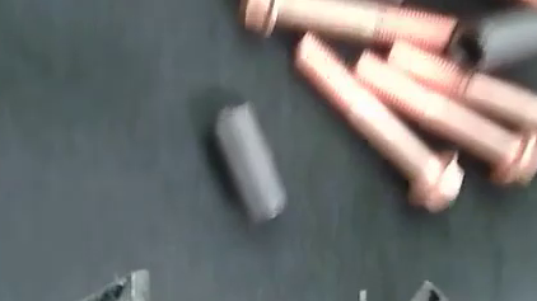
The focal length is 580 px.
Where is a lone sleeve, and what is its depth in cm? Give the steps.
Pixel: (250, 161)
Endpoints: (228, 107), (273, 219)
Apparent size = √((273 − 228)² + (219 − 107)²) = 121 px
Real size ≈ 4.1 cm
Distance from the camera = focal length × real size ÷ apparent size = 580 × 4.1 ÷ 121 = 19.7 cm
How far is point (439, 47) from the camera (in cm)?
18.7
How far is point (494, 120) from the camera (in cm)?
19.3
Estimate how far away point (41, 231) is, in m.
0.201
